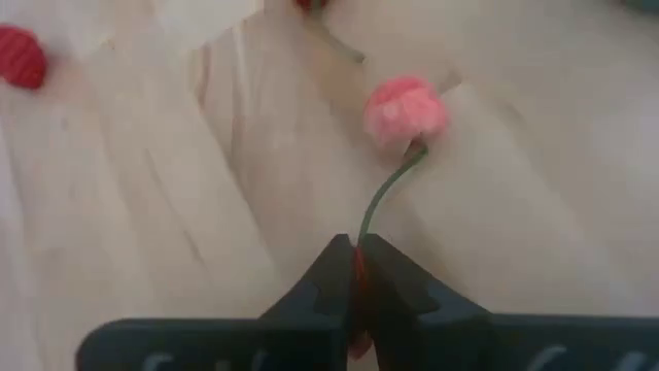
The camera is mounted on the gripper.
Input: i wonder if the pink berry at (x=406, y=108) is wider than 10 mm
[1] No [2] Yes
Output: 2
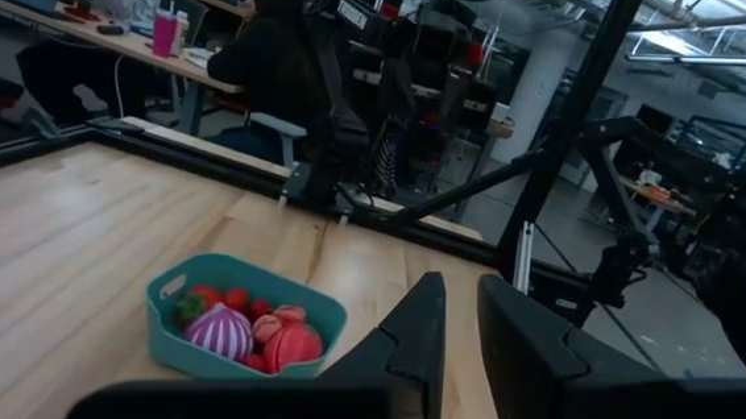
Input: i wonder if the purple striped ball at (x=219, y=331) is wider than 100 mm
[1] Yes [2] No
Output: 2
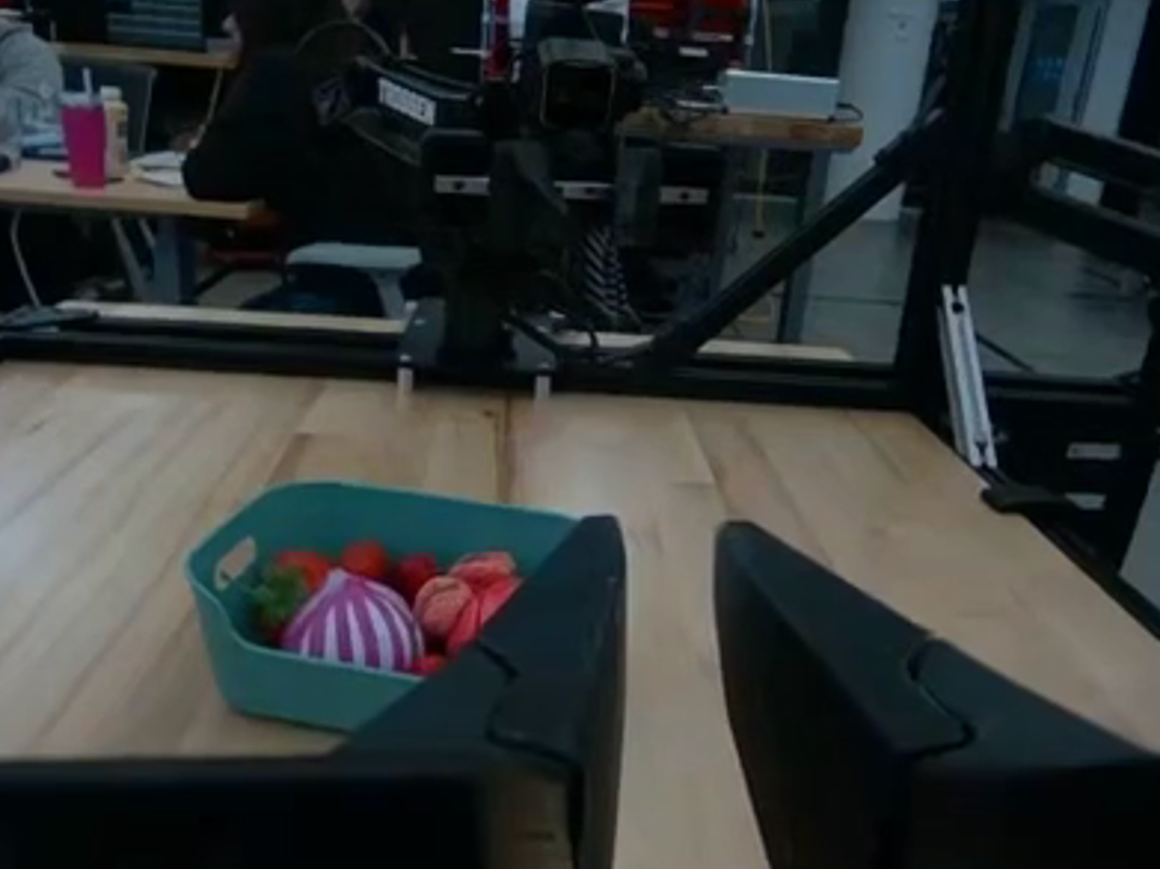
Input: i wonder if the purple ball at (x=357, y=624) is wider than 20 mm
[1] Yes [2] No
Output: 1
